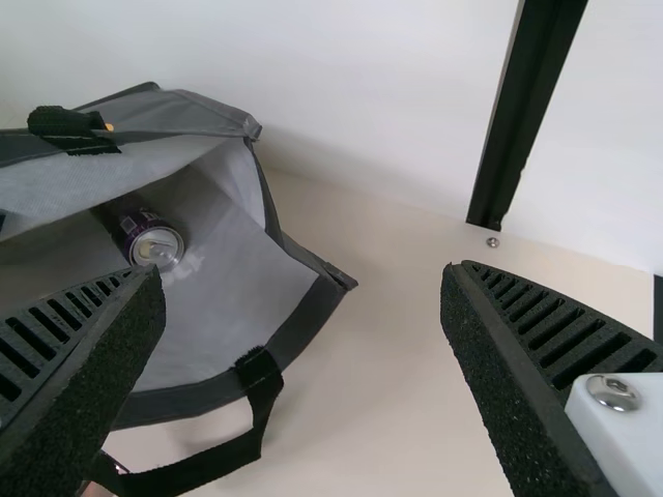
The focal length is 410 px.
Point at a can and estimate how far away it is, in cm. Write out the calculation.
Pixel: (143, 235)
Edge pixels: (119, 248), (160, 215)
Apparent size = sqrt((160 - 119)**2 + (248 - 215)**2) = 53 px
Real size ~ 5.1 cm
Distance = focal length * real size / apparent size = 410 * 5.1 / 53 = 39.5 cm
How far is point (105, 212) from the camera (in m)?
0.45
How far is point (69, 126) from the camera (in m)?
0.19
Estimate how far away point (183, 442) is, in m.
0.35
